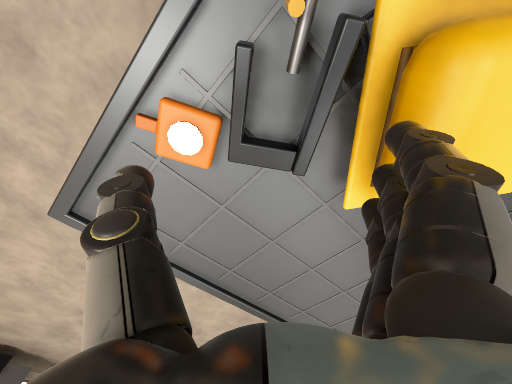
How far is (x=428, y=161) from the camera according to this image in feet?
0.28

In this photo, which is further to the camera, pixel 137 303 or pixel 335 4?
pixel 335 4

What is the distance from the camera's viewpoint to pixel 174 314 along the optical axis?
0.07 metres

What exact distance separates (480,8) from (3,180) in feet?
6.86

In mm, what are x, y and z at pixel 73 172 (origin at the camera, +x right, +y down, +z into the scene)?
(-306, -33, 360)

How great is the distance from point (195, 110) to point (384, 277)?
297 mm

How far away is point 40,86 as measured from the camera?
3.357ft

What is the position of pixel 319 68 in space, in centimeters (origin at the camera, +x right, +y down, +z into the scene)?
(8.6, -16.7, 29.0)

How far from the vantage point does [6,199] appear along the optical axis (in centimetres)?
139.3

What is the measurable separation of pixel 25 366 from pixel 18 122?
3.27 meters

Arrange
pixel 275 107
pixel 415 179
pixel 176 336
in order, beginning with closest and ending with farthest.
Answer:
pixel 176 336, pixel 415 179, pixel 275 107

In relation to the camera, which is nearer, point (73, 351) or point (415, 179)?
point (415, 179)

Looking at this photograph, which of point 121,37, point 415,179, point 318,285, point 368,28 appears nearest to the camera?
point 415,179

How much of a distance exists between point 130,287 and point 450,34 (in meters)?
0.32

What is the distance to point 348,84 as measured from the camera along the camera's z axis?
0.987 ft

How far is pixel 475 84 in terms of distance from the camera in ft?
0.65

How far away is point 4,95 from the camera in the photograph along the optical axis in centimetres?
104.5

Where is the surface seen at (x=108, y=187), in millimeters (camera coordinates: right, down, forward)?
(-87, -3, 127)

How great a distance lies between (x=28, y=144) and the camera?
3.886 feet

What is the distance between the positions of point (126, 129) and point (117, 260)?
321mm

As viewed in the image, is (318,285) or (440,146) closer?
(440,146)

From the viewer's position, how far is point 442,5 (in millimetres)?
225

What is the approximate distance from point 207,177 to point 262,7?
9.87 inches
